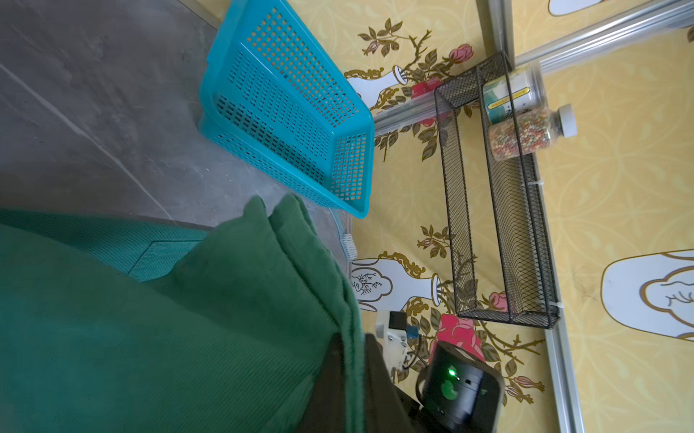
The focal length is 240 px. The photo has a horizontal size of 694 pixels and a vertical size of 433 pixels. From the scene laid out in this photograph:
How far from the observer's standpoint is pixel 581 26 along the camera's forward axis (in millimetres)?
442

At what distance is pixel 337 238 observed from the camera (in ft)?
1.92

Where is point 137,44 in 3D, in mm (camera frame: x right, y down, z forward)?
(-270, -200, 310)

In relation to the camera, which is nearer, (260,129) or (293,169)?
(293,169)

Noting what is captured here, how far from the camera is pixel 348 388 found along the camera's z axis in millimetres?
69

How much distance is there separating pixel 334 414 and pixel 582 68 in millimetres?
681

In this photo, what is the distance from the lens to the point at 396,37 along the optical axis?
46.5 cm

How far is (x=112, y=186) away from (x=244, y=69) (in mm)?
277

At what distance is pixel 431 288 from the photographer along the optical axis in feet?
1.83

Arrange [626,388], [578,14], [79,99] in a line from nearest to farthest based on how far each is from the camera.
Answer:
[79,99], [626,388], [578,14]

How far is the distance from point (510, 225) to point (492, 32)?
1.089ft

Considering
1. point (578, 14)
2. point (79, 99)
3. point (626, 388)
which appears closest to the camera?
point (79, 99)

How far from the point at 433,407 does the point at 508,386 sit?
319 millimetres

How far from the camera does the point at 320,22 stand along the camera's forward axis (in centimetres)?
43.5

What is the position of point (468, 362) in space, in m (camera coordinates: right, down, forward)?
(0.119, 0.140, 0.239)

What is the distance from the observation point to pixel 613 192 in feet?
1.35

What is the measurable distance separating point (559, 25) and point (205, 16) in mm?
623

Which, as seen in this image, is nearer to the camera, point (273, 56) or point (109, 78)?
point (109, 78)

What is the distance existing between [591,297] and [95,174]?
71.3 centimetres

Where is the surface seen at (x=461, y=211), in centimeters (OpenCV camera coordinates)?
(24.4, 0.1, 51.8)

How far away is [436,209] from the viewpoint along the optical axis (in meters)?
0.58

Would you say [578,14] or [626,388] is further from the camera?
[578,14]

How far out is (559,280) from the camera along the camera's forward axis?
0.43 metres
